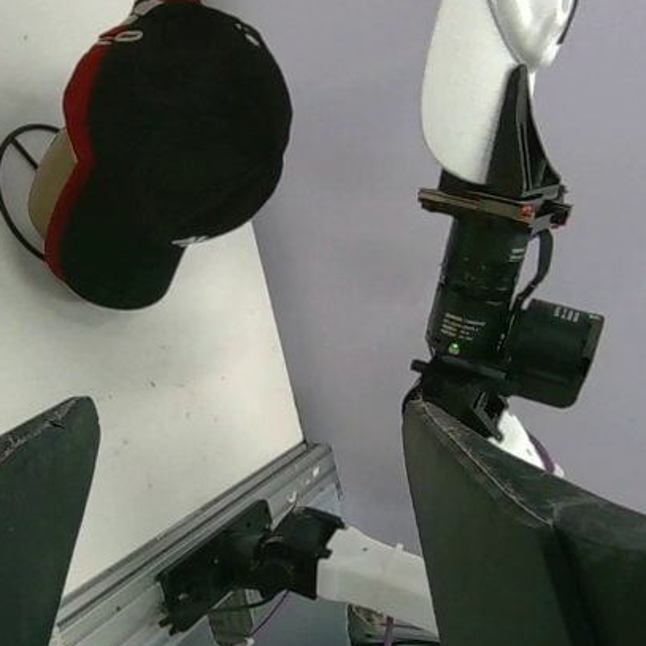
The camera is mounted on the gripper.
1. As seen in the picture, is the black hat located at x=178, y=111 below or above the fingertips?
above
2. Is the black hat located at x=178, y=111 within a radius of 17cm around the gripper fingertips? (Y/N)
N
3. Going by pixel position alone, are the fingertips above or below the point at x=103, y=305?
below
